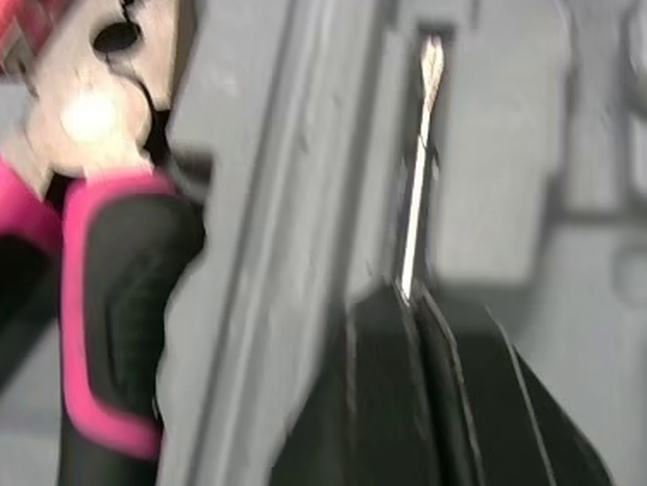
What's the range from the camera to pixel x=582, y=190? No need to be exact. about 11 centimetres
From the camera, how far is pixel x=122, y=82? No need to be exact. about 12 centimetres
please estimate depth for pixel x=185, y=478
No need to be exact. about 9 centimetres
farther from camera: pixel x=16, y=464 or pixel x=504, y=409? pixel x=16, y=464
